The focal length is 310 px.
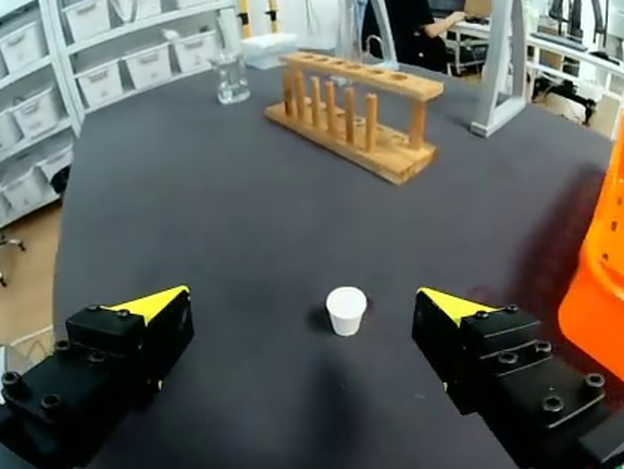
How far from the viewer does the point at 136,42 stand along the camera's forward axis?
1619 millimetres

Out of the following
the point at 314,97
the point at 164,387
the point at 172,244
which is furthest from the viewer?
the point at 314,97

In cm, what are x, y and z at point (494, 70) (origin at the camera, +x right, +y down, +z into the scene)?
(22.1, -18.3, 29.0)

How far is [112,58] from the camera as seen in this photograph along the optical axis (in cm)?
162.1

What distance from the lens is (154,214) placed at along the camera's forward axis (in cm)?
28.3

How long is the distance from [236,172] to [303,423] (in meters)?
0.257

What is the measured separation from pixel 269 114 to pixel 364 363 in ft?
1.187

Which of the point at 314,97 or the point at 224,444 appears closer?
the point at 224,444

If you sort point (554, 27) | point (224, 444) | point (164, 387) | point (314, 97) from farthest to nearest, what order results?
point (554, 27) > point (314, 97) > point (164, 387) > point (224, 444)

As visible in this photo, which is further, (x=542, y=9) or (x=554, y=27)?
(x=542, y=9)

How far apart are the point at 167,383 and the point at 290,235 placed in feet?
0.473

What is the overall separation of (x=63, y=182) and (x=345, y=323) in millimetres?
1958

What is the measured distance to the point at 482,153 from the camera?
309mm

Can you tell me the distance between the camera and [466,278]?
19.8cm

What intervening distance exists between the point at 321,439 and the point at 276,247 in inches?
5.75

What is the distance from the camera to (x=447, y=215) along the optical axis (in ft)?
0.808

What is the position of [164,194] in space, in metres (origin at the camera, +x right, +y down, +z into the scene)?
(-0.156, -0.038, 0.307)

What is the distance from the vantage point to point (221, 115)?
455mm

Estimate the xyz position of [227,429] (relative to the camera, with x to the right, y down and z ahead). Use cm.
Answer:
(-4.3, 10.7, 14.2)

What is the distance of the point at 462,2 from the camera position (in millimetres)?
1561

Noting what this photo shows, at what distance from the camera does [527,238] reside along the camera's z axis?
0.213 m

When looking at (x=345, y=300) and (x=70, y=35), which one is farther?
(x=70, y=35)

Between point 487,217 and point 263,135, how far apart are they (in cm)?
28.3
